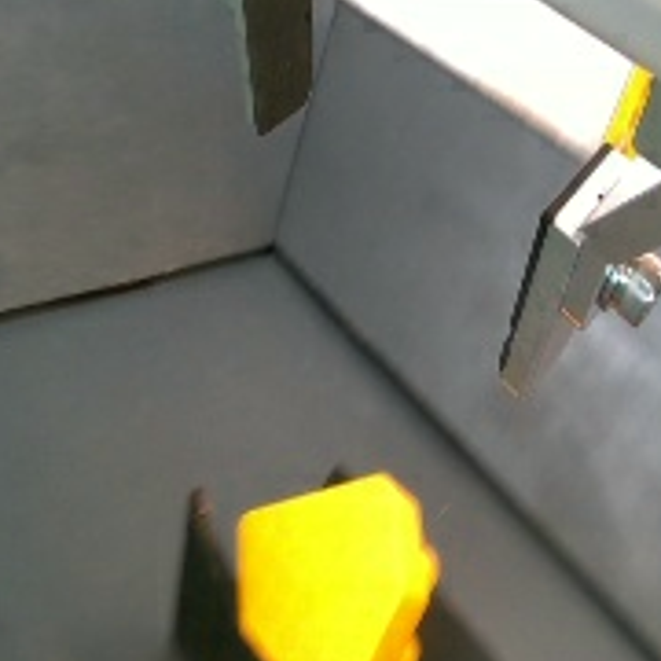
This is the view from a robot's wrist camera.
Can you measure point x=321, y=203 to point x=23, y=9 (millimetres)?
Straight line: 250mm.
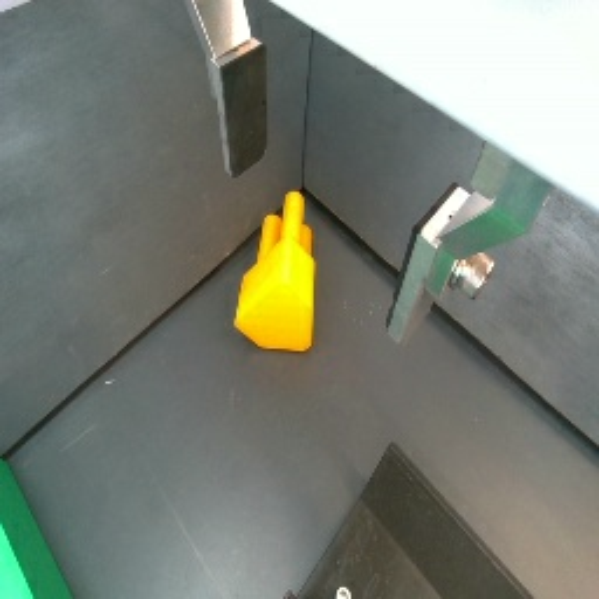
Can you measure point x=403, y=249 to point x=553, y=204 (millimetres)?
Straight line: 121mm.
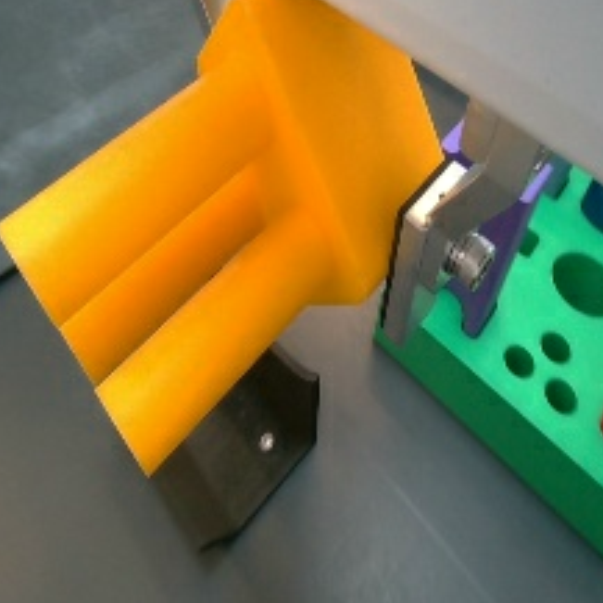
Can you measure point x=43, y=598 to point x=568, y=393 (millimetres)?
Straight line: 377mm.
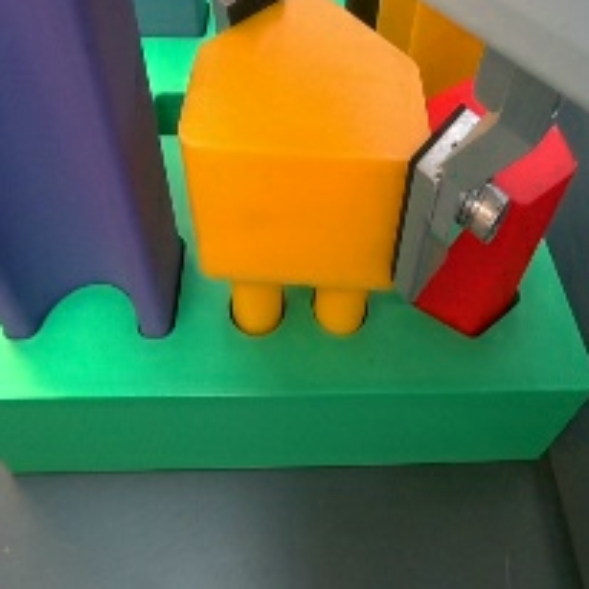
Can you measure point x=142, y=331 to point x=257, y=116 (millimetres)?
Straight line: 77mm.
